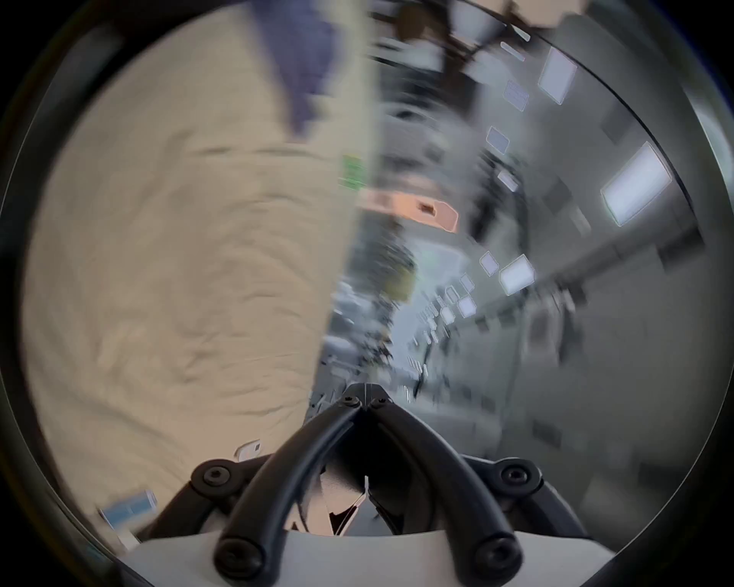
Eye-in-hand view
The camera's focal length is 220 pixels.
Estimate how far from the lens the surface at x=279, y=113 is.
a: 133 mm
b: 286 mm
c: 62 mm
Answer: b
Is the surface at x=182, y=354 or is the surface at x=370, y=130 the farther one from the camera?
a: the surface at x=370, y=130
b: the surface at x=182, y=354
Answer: a
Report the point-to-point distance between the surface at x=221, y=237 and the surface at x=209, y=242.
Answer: 25 mm.
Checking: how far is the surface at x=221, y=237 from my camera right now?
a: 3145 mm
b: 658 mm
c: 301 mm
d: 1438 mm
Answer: c
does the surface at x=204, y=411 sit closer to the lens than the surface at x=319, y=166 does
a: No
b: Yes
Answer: b
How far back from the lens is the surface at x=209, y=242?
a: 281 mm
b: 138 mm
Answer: a
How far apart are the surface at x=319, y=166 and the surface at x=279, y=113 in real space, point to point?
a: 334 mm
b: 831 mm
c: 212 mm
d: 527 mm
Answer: c
